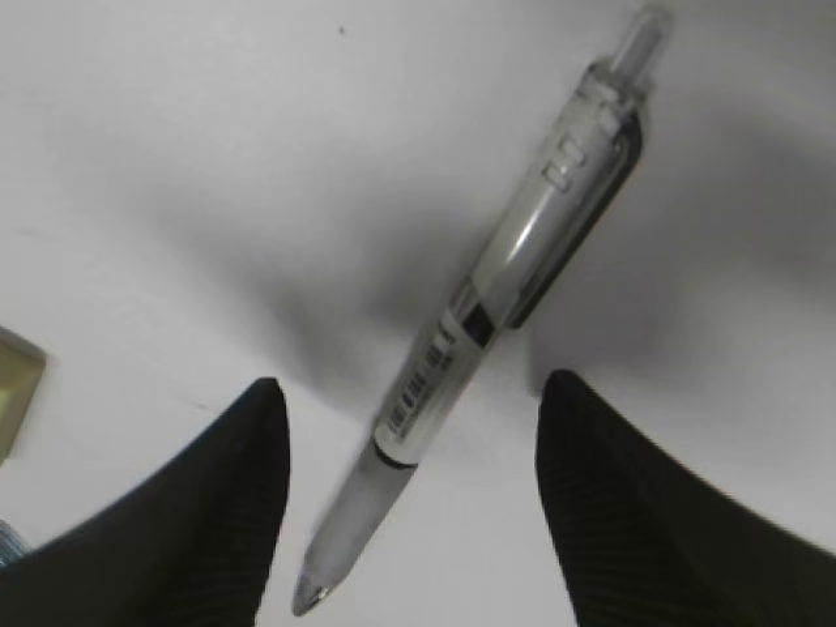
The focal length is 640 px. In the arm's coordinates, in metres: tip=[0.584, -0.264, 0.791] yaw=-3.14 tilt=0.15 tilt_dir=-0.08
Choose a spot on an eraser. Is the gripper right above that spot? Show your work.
Eraser: at (16, 379)
Spot straight below the gripper: (418, 404)
Gap right in the picture ≈ -0.082 m
Gap up in the picture ≈ 0.001 m
Picture right, in the arm's axes = (cos(yaw), sin(yaw)) = (cos(-3.14), sin(-3.14)) = (-1.000, -0.002)
Picture up, in the arm's axes = (-sin(yaw), cos(yaw)) = (0.002, -1.000)
Move = gap right × picture right + gap up × picture up = -0.082 × (-1.000, -0.002) + 0.001 × (0.002, -1.000) = (0.082, -0.001) m
Target = tip + move = (0.584, -0.264) + (0.082, -0.001) = (0.666, -0.265) m
Distance to move = √(0.082² + (-0.001)²) = 0.082 m
Lined up (within 0.02 m)? 0.082 ≥ 0.02, so no
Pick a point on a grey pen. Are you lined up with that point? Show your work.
Grey pen: at (483, 315)
Spot straight below the gripper: (418, 404)
Gap right in the picture ≈ 0.012 m
Gap up in the picture ≈ 0.020 m
Picture right, in the arm's axes = (cos(yaw), sin(yaw)) = (cos(-3.14), sin(-3.14)) = (-1.000, -0.002)
Picture up, in the arm's axes = (-sin(yaw), cos(yaw)) = (0.002, -1.000)
Move = gap right × picture right + gap up × picture up = 0.012 × (-1.000, -0.002) + 0.020 × (0.002, -1.000) = (-0.012, -0.020) m
Target = tip + move = (0.584, -0.264) + (-0.012, -0.020) = (0.572, -0.284) m
Distance to move = √((-0.012)² + (-0.020)²) = 0.023 m
Lined up (within 0.02 m)? 0.023 ≥ 0.02, so no
